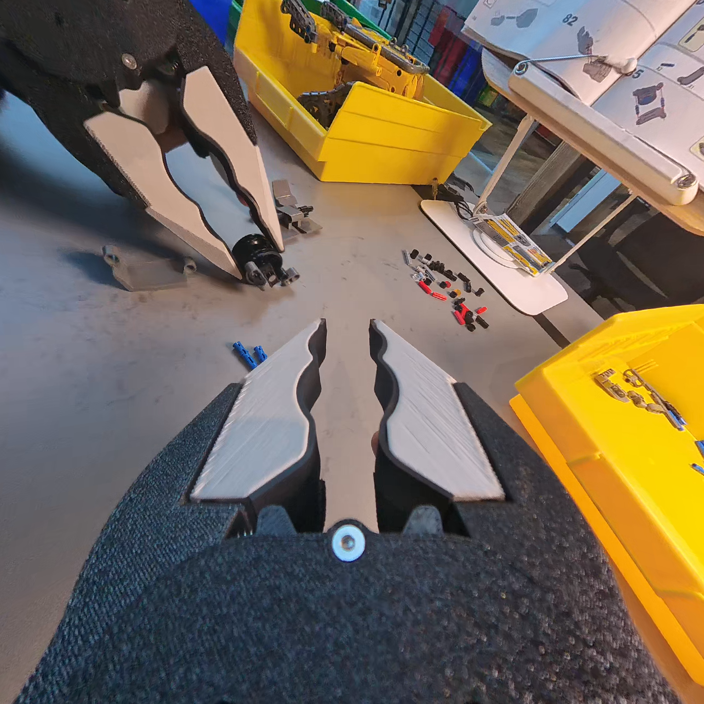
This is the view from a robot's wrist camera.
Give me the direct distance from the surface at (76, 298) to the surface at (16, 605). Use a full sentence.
Going straight from the surface at (76, 298) to the surface at (16, 605) covers 14.0 centimeters.
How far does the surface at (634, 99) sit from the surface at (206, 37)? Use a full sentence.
The segment joining the surface at (206, 37) and the surface at (634, 99) has a length of 35.7 centimeters.
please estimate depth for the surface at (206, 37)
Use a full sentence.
Measured from the camera, the surface at (206, 37) is 15.5 centimeters away.
